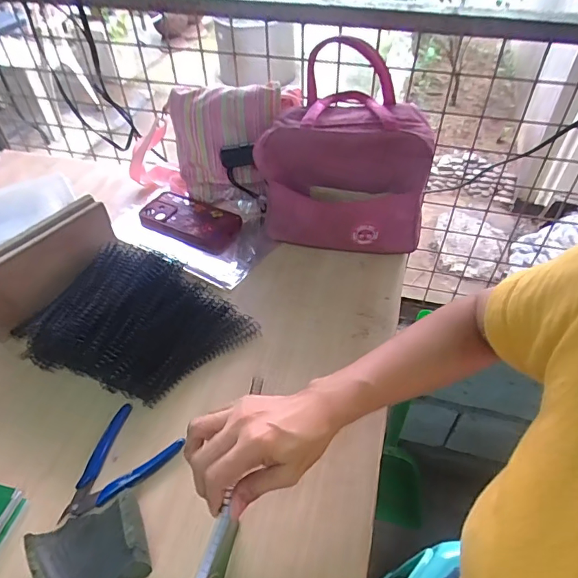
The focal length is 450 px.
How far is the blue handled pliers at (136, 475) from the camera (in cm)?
46.2
